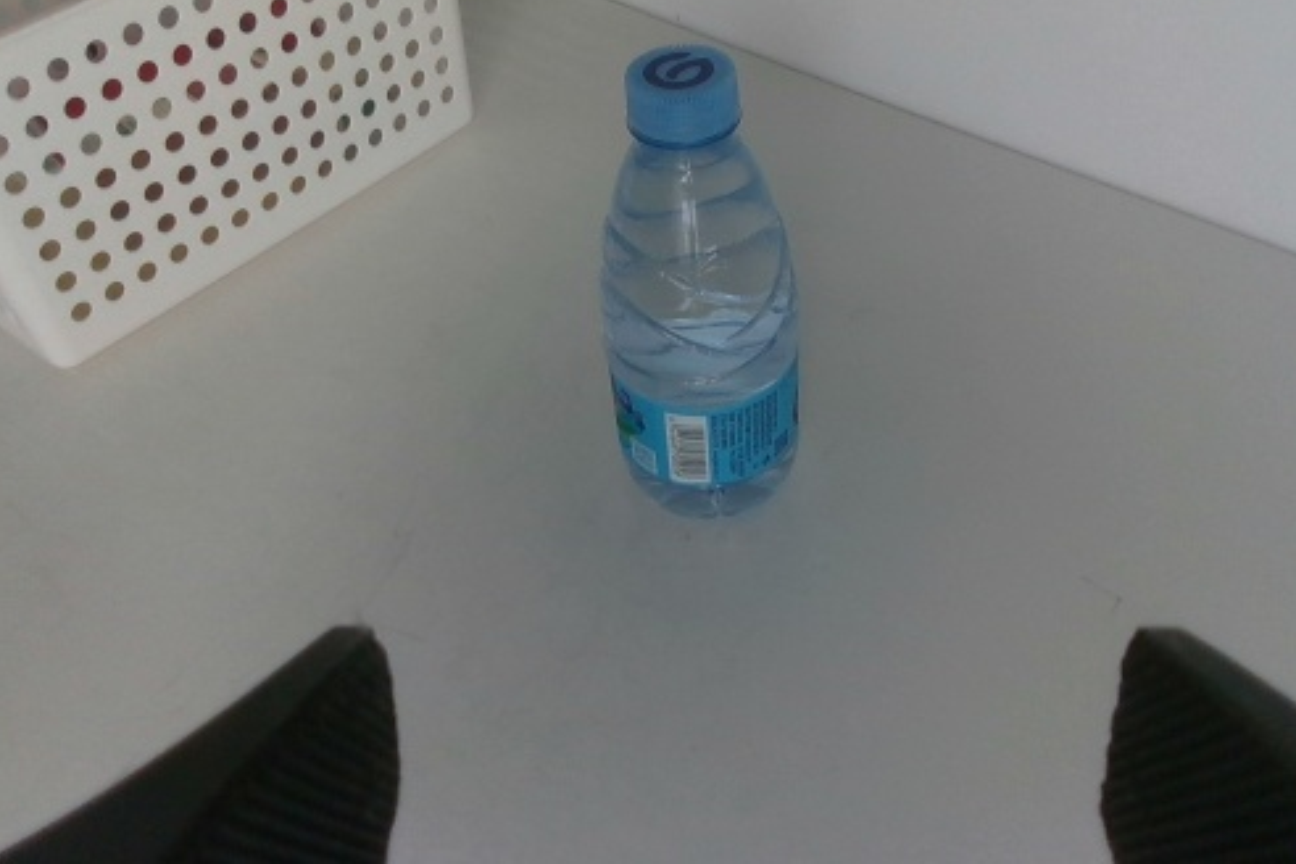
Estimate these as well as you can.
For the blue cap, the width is 1.2 in.
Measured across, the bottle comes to 2.4 in.
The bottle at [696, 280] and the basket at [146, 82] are 9.8 in apart.
